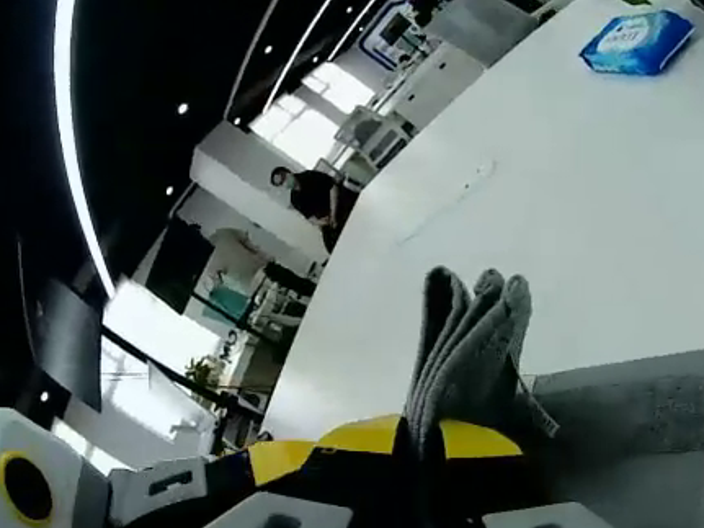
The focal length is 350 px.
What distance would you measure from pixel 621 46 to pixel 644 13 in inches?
3.02

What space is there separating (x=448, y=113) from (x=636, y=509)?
103.6cm

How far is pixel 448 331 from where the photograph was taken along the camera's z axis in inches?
5.04

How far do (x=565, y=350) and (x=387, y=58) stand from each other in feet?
19.849

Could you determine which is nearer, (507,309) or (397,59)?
(507,309)

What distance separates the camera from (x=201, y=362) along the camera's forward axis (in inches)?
106.13

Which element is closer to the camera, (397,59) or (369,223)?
(369,223)

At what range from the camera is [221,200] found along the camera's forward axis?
14.980ft

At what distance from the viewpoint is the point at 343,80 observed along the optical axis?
536.4 cm

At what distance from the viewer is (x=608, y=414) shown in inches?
5.73

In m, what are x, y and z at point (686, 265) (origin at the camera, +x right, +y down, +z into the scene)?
(0.218, 0.003, 0.147)

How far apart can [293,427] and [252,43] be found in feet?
13.910

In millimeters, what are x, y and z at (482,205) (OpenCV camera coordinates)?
(182, -83, 455)

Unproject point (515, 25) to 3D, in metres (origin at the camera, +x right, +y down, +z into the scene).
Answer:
(0.696, -1.103, 1.166)

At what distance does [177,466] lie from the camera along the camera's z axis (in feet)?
0.386

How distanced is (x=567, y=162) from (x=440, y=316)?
31.4cm

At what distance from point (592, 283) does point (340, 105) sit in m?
5.798

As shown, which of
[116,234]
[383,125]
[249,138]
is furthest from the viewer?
[249,138]

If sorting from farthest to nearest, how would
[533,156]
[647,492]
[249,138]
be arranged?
1. [249,138]
2. [533,156]
3. [647,492]

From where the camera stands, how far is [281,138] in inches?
199.38

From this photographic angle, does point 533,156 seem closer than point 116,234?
Yes

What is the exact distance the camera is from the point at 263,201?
13.361 feet

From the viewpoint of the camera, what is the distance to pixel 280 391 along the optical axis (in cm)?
85.3
